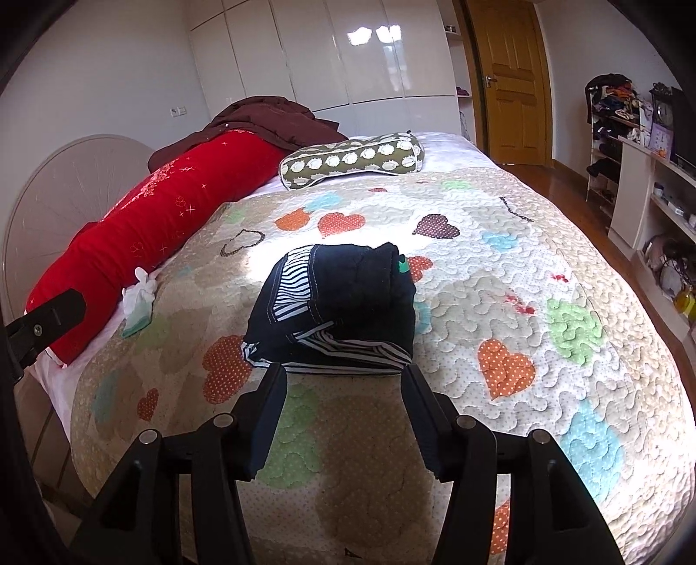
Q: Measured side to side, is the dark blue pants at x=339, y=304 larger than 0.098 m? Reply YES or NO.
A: YES.
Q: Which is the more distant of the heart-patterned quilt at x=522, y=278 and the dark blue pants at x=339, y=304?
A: The heart-patterned quilt.
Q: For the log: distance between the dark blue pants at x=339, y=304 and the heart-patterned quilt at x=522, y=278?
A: Approx. 8.8 in.
